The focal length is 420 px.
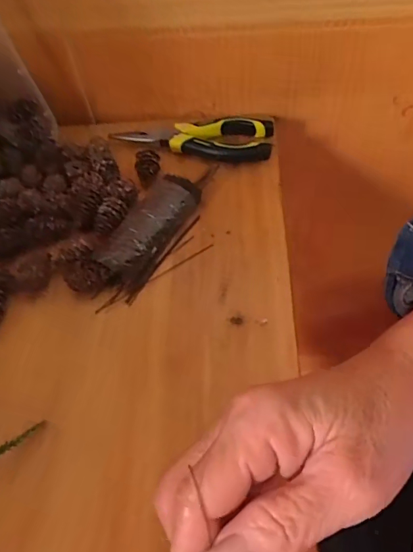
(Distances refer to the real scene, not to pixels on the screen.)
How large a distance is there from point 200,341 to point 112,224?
0.13 metres

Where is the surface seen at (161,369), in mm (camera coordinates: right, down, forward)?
(-31, 63, 285)

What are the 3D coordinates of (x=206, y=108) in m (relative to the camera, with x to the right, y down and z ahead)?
(0.000, -0.178, 0.445)

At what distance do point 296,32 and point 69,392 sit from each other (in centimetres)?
35.6

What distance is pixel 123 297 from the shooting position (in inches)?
12.52

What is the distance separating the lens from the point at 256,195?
36.7cm

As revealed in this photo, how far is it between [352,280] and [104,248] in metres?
0.48

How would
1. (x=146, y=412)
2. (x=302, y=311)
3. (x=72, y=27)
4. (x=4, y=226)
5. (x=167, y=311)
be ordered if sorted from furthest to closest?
(x=302, y=311) > (x=72, y=27) > (x=4, y=226) > (x=167, y=311) > (x=146, y=412)

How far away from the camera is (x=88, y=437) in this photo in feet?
0.86

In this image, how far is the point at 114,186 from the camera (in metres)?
0.36

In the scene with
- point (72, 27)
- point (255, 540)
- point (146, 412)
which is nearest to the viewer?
point (255, 540)

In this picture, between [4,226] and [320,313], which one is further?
[320,313]

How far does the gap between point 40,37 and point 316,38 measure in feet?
0.83

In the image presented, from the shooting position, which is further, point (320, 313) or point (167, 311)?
point (320, 313)

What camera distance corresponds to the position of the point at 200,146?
15.72 inches

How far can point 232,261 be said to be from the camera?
1.080 ft

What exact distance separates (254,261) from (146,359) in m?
0.11

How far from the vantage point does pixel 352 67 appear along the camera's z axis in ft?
1.30

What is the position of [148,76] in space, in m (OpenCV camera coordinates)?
(-0.058, -0.201, 0.423)

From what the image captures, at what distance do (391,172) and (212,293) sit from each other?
1.006 feet

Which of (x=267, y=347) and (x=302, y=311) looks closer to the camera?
(x=267, y=347)

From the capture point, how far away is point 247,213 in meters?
0.36

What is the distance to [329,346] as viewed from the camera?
0.88 metres
